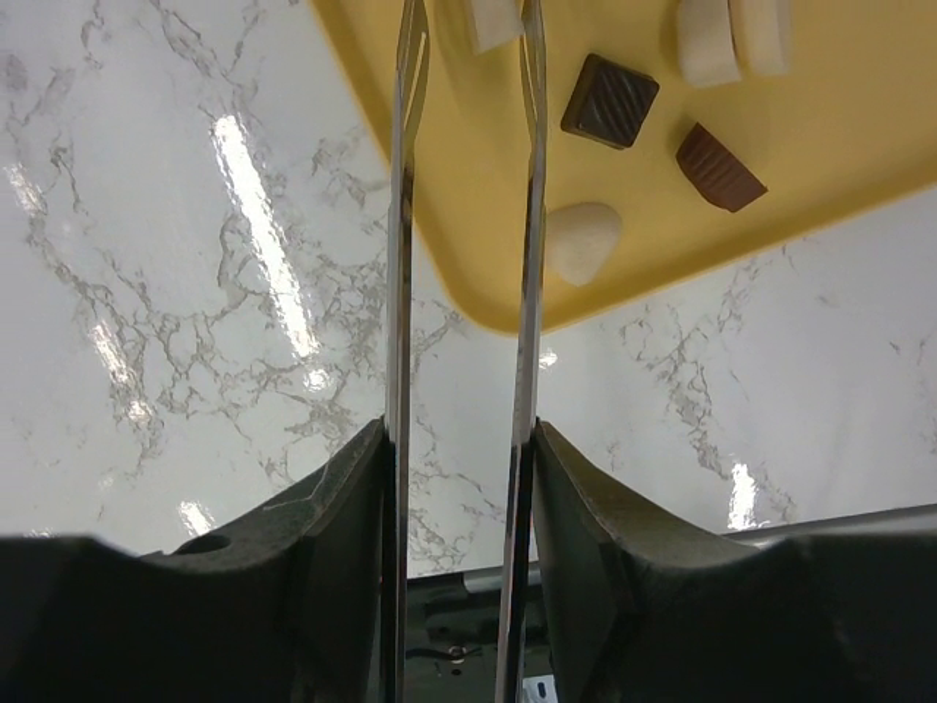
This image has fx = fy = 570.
Side to side, the width of the chocolate at (611, 101) is about 0.03 m.
The yellow tray at (849, 103) lies at a distance from the chocolate at (611, 101) of about 0.09 m.
The distance between the lens and the yellow tray at (849, 103) is 0.21 m.
Seen from the camera, the chocolate at (611, 101) lies at a depth of 0.20 m.
